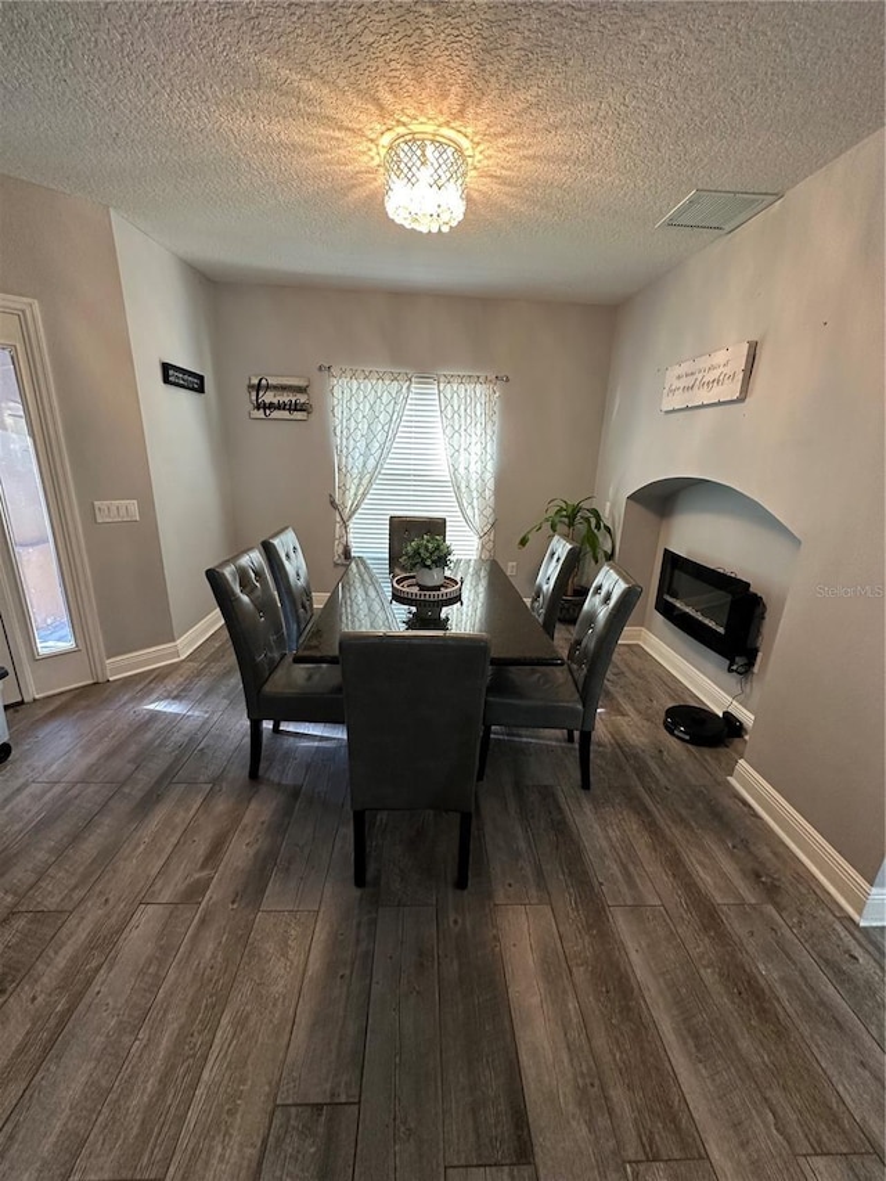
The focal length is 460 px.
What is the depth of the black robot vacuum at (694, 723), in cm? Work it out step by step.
Opposite edges: (664, 715), (727, 736)
Physical size ~ 36.7 cm
Apparent size = sqrt((727 - 664)**2 + (736 - 715)**2) = 66 px
Depth = focal length * physical size / apparent size = 460 * 36.7 / 66 = 255.8 cm
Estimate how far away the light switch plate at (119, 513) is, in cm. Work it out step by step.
Opposite edges: (94, 513), (138, 510)
Physical size ~ 26.9 cm
Apparent size = sqrt((138 - 94)**2 + (513 - 510)**2) = 44 px
Depth = focal length * physical size / apparent size = 460 * 26.9 / 44 = 281.2 cm
